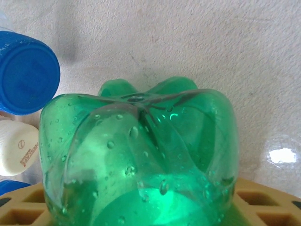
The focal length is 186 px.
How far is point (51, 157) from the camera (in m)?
0.060
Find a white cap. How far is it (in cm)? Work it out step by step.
Pixel: (16, 146)
Edge pixels: (19, 121), (19, 173)
Span in the image = 173 - 121 = 52 px
Physical span ≈ 3.2 cm
Depth = focal length × physical span / span in the image = 186 × 3.2 / 52 = 11.4 cm
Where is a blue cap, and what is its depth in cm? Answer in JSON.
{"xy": [26, 72], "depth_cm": 7.0}
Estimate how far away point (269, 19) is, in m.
0.067
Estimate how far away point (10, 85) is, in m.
0.067
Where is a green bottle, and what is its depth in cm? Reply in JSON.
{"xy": [136, 150], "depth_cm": 5.3}
